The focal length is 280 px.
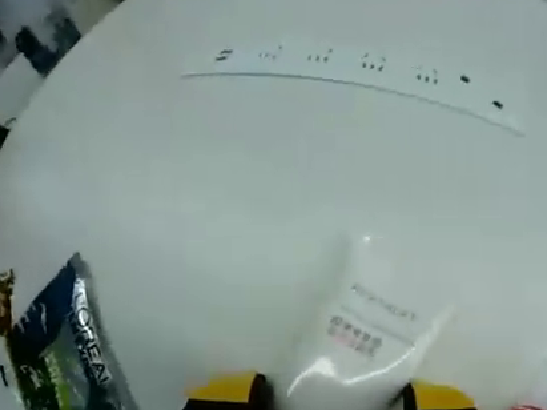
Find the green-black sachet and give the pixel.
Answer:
(59, 360)

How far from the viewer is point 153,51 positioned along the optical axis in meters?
0.276

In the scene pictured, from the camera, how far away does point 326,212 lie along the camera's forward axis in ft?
0.491

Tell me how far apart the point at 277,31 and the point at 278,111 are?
11.9 centimetres

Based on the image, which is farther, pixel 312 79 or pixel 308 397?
pixel 312 79

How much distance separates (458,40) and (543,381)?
1.011 ft

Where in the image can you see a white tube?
(362, 324)

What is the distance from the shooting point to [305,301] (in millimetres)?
131

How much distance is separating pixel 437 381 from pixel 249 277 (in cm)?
11.1

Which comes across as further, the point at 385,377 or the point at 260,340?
the point at 260,340

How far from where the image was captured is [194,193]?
17.1cm

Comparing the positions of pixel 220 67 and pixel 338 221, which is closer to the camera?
pixel 338 221

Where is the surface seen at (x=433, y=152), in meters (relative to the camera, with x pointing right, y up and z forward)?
(0.097, 0.037, 0.155)

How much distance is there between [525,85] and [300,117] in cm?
22.5

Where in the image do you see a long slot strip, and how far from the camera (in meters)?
[367,61], 0.200 meters

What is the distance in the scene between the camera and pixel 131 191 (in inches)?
7.28

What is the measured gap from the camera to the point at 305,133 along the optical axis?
0.175m

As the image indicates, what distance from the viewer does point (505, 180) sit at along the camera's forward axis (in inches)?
5.43

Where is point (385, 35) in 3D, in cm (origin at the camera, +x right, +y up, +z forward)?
(9.3, 16.6, 21.7)

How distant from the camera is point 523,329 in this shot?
9.8cm
